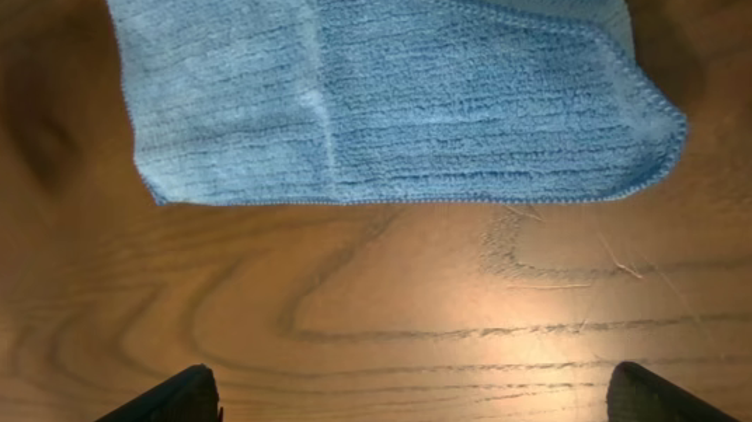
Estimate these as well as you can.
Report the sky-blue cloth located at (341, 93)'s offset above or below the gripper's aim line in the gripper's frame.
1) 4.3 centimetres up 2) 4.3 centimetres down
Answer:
1) 4.3 centimetres up
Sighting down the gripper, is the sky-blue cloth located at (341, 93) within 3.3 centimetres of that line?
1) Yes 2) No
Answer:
2) No
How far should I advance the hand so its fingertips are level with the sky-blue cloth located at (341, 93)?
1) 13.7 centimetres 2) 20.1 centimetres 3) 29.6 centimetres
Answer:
1) 13.7 centimetres
